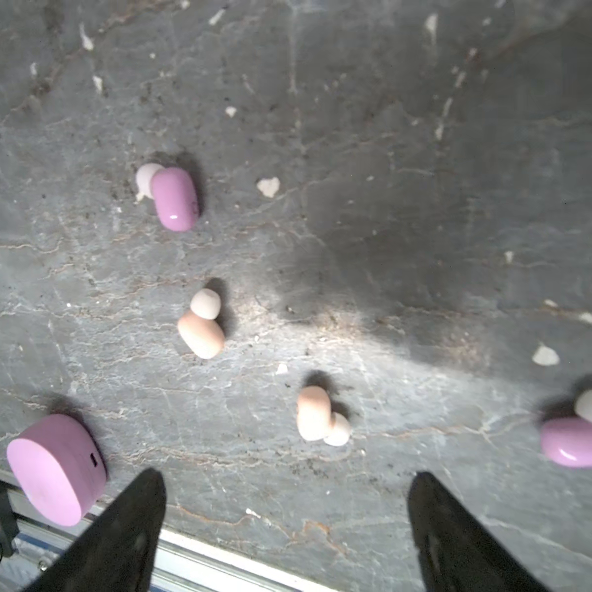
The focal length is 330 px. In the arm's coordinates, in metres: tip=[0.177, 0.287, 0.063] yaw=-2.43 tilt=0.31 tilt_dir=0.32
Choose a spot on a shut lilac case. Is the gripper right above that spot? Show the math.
Shut lilac case: pixel (55, 469)
Spot straight below the gripper: (320, 378)
Offset right in the picture: about -0.137 m
Offset up in the picture: about -0.062 m
Picture right, in the arm's axes = (cos(yaw), sin(yaw)) = (cos(-2.43), sin(-2.43)) = (-0.757, -0.653)
Picture up, in the arm's axes = (-sin(yaw), cos(yaw)) = (0.653, -0.757)
Move = offset right * picture right + offset up * picture up = -0.137 * (-0.757, -0.653) + (-0.062) * (0.653, -0.757) = (0.063, 0.136) m
New position = tip + move = (0.177, 0.287) + (0.063, 0.136) = (0.240, 0.423) m
Distance to move = sqrt(0.063^2 + 0.136^2) = 0.150 m
Lined up (within 0.02 m)? 0.150 >= 0.02, so no
